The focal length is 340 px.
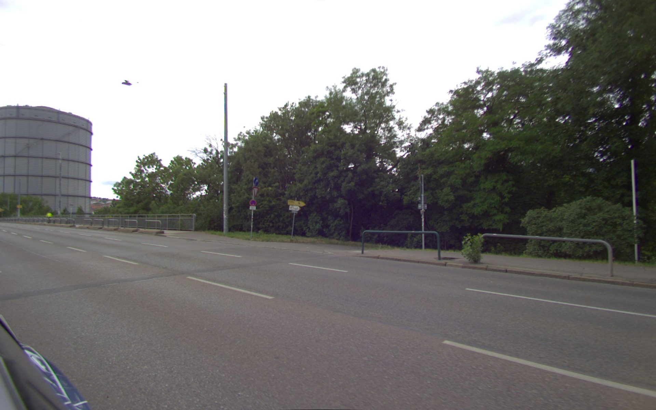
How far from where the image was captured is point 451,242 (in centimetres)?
2366

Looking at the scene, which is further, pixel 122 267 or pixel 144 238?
pixel 144 238

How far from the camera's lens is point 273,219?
27427 mm

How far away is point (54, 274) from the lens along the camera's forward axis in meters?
8.34

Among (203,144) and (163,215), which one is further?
(163,215)

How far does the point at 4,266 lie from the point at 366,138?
20063mm

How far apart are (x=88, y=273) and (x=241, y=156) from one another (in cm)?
2088

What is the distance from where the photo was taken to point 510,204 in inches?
885

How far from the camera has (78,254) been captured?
43.0 ft

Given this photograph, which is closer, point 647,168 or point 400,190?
point 647,168

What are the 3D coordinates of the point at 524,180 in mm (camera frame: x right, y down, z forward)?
(13515, -1534, 22800)

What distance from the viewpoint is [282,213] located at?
92.1 ft

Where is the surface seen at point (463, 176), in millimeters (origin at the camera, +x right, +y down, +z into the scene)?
(8901, -1711, 21646)

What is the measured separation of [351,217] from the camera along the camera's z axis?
27920 millimetres

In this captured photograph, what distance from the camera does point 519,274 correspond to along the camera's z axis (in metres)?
8.88

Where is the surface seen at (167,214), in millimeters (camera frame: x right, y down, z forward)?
(-14372, 922, 31528)

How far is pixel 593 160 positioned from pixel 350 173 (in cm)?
1362

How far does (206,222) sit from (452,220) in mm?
18838

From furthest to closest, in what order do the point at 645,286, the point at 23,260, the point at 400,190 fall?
1. the point at 400,190
2. the point at 23,260
3. the point at 645,286

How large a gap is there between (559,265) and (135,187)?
40669mm

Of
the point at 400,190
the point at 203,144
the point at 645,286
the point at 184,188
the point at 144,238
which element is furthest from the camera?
the point at 184,188

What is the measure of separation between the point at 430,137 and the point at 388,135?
6230mm

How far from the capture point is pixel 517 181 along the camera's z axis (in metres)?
21.9
